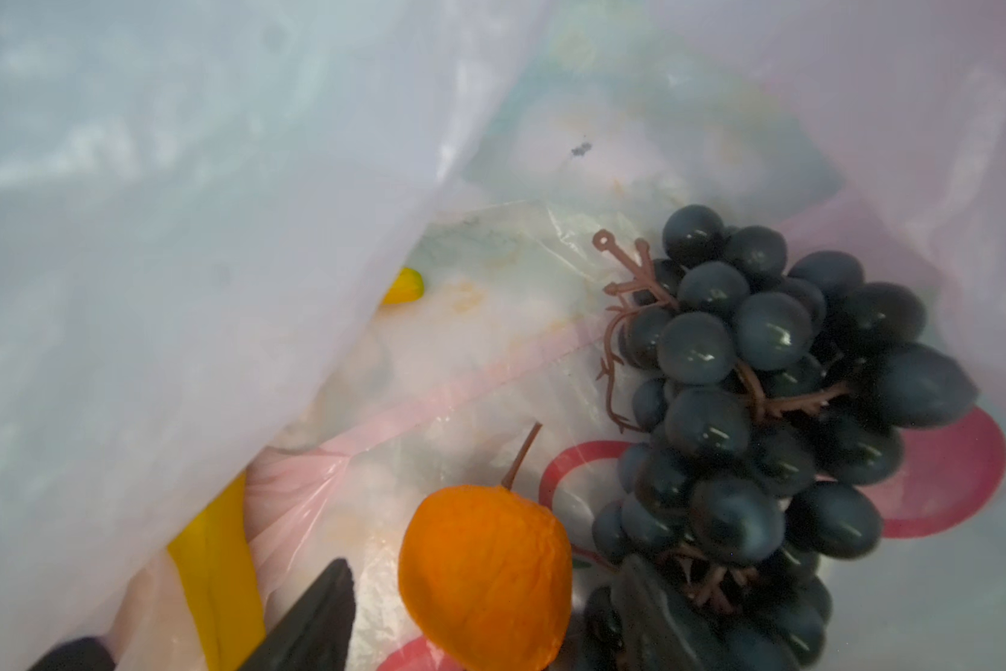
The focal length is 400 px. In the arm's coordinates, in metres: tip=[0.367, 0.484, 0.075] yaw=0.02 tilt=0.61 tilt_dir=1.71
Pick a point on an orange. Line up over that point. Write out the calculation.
Orange: pixel (485, 586)
Going straight down, the gripper lands at: (480, 565)
Gap right in the picture ~ 0.002 m
Gap up in the picture ~ -0.004 m
Picture right, in the arm's axes = (cos(yaw), sin(yaw)) = (cos(0.02), sin(0.02)) = (1.000, 0.020)
Picture up, in the arm's axes = (-sin(yaw), cos(yaw)) = (-0.020, 1.000)
Move = gap right * picture right + gap up * picture up = 0.002 * (1.000, 0.020) + (-0.004) * (-0.020, 1.000) = (0.002, -0.004) m
New position = tip + move = (0.367, 0.484) + (0.002, -0.004) = (0.369, 0.480) m
Length of the move = sqrt(0.002**2 + (-0.004)**2) = 0.004 m
Lined up already (within 0.02 m)? 0.004 < 0.02, so yes
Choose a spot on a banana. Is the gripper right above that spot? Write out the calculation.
Banana: pixel (214, 574)
Going straight down, the gripper lands at: (480, 565)
Gap right in the picture ~ -0.085 m
Gap up in the picture ~ -0.011 m
Picture right, in the arm's axes = (cos(yaw), sin(yaw)) = (cos(0.02), sin(0.02)) = (1.000, 0.020)
Picture up, in the arm's axes = (-sin(yaw), cos(yaw)) = (-0.020, 1.000)
Move = gap right * picture right + gap up * picture up = -0.085 * (1.000, 0.020) + (-0.011) * (-0.020, 1.000) = (-0.085, -0.013) m
New position = tip + move = (0.367, 0.484) + (-0.085, -0.013) = (0.282, 0.471) m
Length of the move = sqrt((-0.085)**2 + (-0.013)**2) = 0.086 m
Lined up (within 0.02 m)? 0.086 >= 0.02, so no
